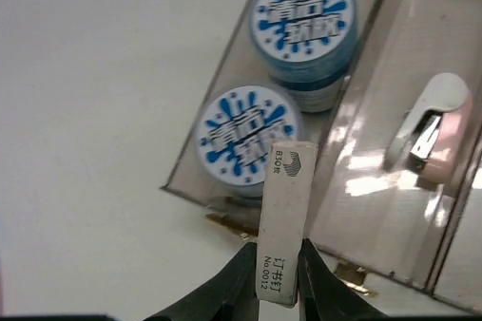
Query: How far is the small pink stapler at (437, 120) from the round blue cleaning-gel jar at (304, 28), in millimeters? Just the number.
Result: 99
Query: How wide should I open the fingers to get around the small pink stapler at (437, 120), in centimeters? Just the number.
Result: 3.6
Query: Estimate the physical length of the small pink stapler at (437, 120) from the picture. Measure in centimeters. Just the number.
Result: 6.6
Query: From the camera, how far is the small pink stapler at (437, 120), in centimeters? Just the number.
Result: 23.5
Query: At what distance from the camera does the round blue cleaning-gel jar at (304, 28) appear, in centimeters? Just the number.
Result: 21.1
